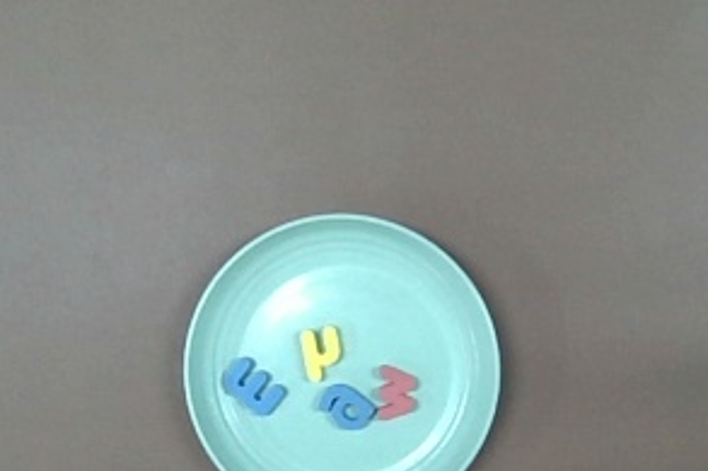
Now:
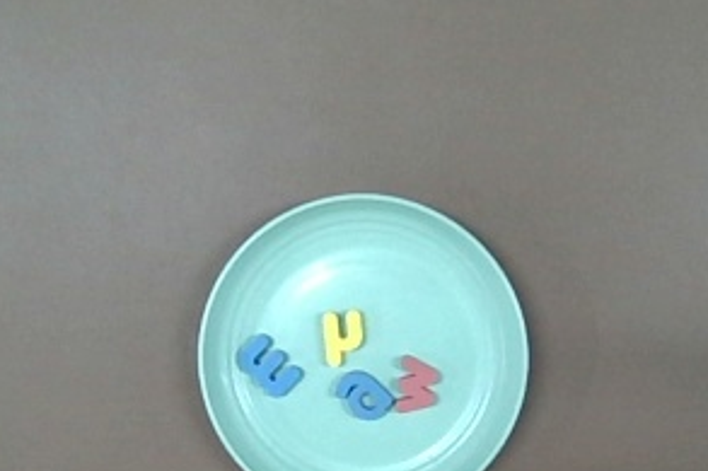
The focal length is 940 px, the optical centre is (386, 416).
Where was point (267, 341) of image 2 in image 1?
[249, 363]
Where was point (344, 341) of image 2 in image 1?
[323, 357]
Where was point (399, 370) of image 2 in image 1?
[379, 380]
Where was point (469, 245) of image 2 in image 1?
[433, 253]
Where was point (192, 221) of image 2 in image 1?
[168, 255]
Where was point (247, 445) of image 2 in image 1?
[238, 464]
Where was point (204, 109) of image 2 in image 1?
[171, 149]
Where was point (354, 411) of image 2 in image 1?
[338, 423]
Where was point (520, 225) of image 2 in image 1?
[481, 232]
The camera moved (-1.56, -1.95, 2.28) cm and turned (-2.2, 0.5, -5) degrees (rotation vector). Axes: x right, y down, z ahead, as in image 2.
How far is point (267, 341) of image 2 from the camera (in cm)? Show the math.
In image 1: (249, 363)
Lens distortion: small
Corrected for the turn = (249, 363) rotated by (2.2, -0.5, 5) degrees = (247, 314)
Parallax in y = 314 - 341 = -27 px
Pixels from centre = 314 - 416 = -102 px
Depth = (focal length × move down - pixels from centre × move ahead) / parallax = (940 × (-1.95) - (-102) × 2.28) / (-27) = (-1833 - (-232.56)) / (-27) = -1600.44 / (-27) = 59.3 cm
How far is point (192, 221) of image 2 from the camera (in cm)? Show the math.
In image 1: (168, 255)
Lens distortion: small
Corrected for the turn = (168, 255) rotated by (2.2, -0.5, 5) degrees = (174, 198)
Parallax in y = 198 - 221 = -23 px
Pixels from centre = 198 - 416 = -218 px
Depth = (focal length × move down - pixels from centre × move ahead) / parallax = (940 × (-1.95) - (-218) × 2.28) / (-23) = (-1833 - (-497.04)) / (-23) = -1335.96 / (-23) = 58.1 cm
